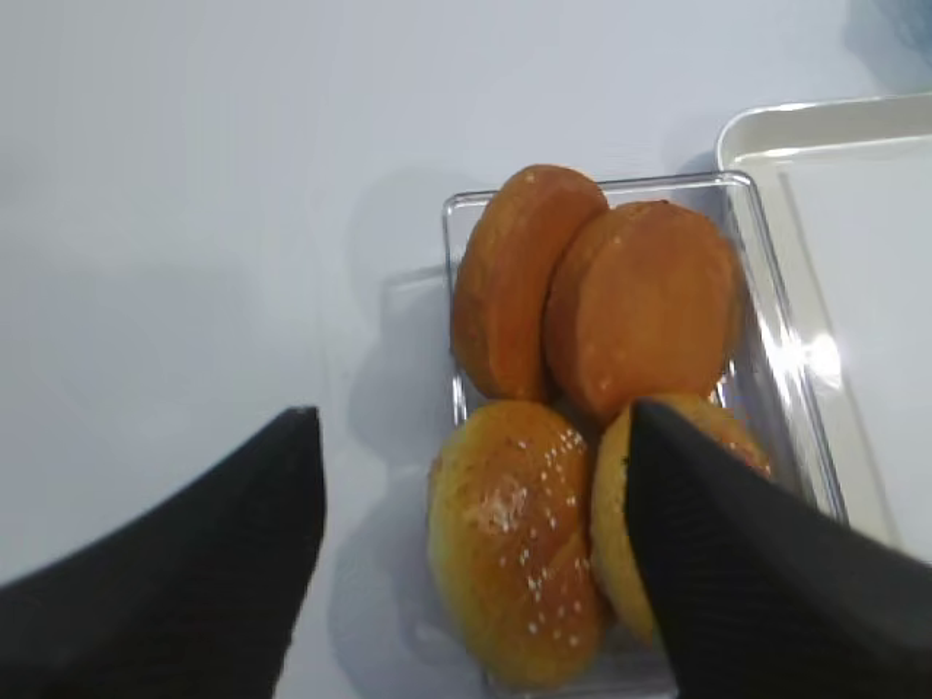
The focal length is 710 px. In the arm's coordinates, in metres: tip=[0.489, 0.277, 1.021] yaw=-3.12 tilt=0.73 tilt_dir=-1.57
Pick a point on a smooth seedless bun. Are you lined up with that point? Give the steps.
Smooth seedless bun: at (613, 557)
Going straight down, the gripper lands at: (463, 528)
Error right in the image ~ 0.049 m
Error up in the image ~ -0.009 m
Image right, in the arm's axes = (cos(yaw), sin(yaw)) = (cos(-3.12), sin(-3.12)) = (-1.000, -0.022)
Image up, in the arm's axes = (-sin(yaw), cos(yaw)) = (0.022, -1.000)
Move = error right * image right + error up * image up = 0.049 * (-1.000, -0.022) + (-0.009) * (0.022, -1.000) = (-0.049, 0.008) m
Goal = tip + move = (0.489, 0.277) + (-0.049, 0.008) = (0.440, 0.285) m
Distance to move = sqrt((-0.049)**2 + 0.008**2) = 0.050 m
Lined up (within 0.02 m)? 0.050 >= 0.02, so no
